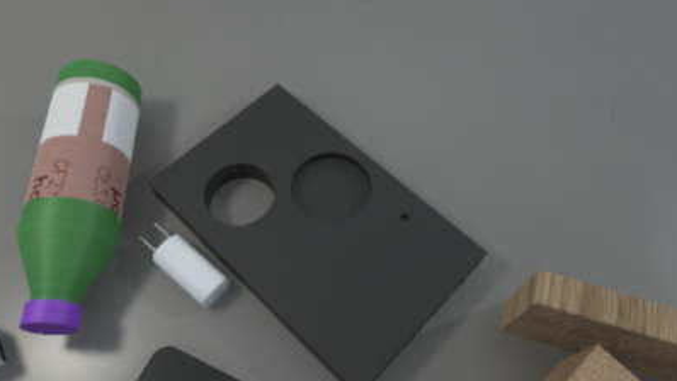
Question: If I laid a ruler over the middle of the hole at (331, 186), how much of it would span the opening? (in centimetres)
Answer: 5 cm

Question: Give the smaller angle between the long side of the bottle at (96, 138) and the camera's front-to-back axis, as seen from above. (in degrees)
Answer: 5 degrees

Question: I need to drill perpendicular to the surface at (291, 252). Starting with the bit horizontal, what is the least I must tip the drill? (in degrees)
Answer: 90 degrees

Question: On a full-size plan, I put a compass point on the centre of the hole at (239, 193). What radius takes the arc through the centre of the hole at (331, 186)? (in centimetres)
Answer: 6 cm

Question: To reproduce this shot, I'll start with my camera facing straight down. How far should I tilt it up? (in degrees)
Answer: 29 degrees

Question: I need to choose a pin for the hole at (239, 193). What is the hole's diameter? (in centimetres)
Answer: 5 cm

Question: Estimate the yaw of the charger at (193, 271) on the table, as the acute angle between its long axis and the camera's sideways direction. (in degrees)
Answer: 40 degrees

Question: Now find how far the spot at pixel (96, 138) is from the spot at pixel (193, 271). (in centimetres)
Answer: 10 cm

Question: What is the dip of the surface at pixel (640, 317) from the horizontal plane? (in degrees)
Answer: 0 degrees

